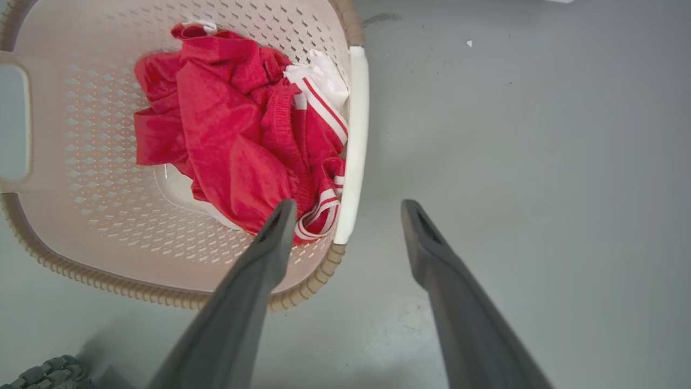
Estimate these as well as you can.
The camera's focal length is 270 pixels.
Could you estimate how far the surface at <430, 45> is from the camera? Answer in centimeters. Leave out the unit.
31.3
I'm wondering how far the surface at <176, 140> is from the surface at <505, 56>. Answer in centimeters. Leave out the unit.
39.9
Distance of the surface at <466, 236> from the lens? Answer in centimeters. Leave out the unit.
32.5
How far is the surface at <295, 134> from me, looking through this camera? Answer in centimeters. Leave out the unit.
27.9
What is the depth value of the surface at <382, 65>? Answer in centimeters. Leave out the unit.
32.4
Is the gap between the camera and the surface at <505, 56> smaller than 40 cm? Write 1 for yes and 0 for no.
1
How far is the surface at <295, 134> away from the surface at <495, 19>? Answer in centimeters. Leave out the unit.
26.5
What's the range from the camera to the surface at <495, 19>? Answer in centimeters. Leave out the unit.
29.8
